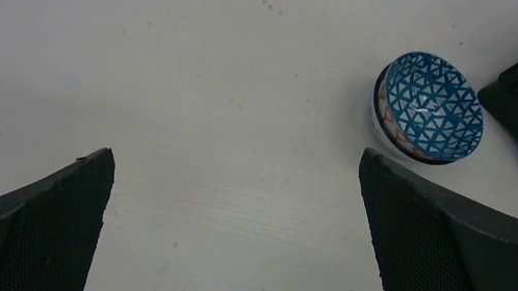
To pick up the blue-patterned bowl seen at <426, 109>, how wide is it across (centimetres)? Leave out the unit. 12.2
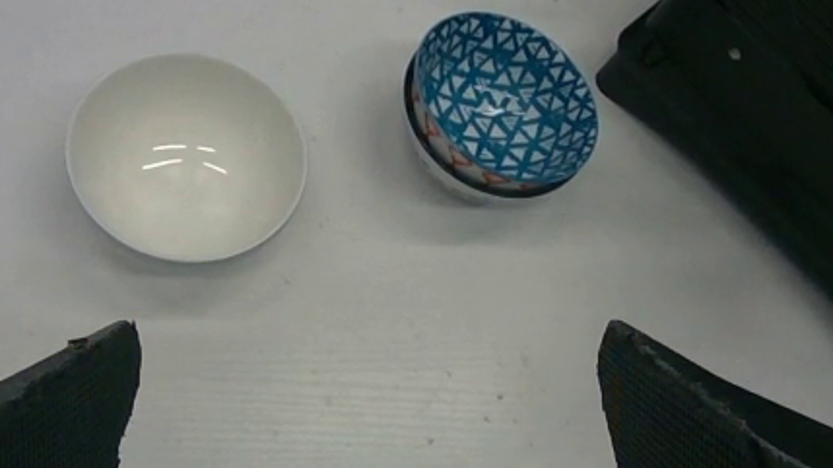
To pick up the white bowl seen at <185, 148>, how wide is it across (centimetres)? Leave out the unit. 11.8
